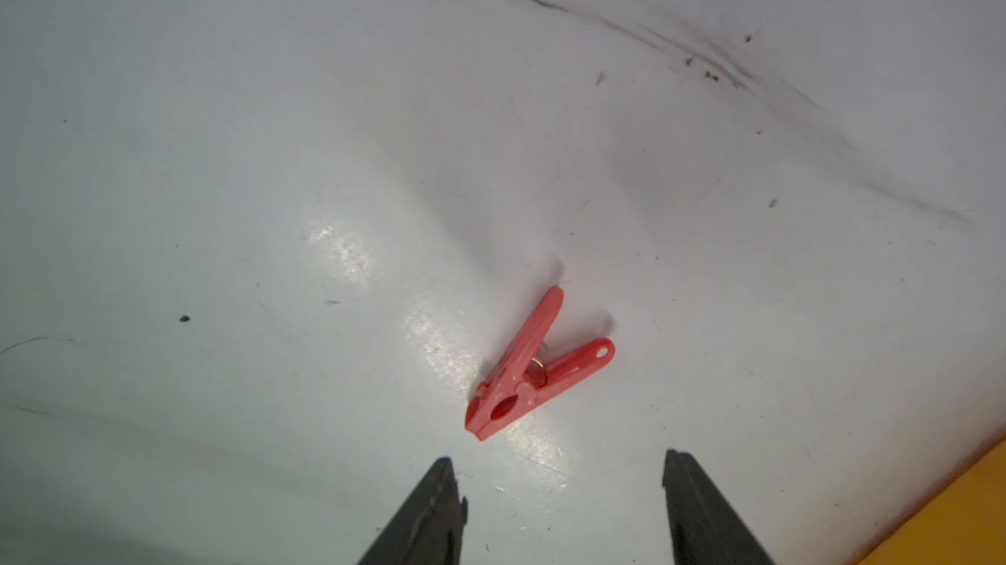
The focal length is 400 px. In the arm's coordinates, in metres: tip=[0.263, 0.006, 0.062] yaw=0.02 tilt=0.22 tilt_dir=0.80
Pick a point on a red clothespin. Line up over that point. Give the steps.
Red clothespin: pixel (523, 382)
Where the gripper would land: (525, 352)
Error right in the picture ≈ -0.001 m
Error up in the picture ≈ -0.011 m
Picture right, in the arm's axes = (cos(yaw), sin(yaw)) = (cos(0.02), sin(0.02)) = (1.000, 0.020)
Picture up, in the arm's axes = (-sin(yaw), cos(yaw)) = (-0.020, 1.000)
Move = error right × picture right + error up × picture up = -0.001 × (1.000, 0.020) + (-0.011) × (-0.020, 1.000) = (-0.001, -0.011) m
Goal = tip + move = (0.263, 0.006) + (-0.001, -0.011) = (0.262, -0.005) m
Distance to move = √((-0.001)² + (-0.011)²) = 0.011 m
Lined up before the move (within 0.02 m)? 0.011 < 0.02, so yes
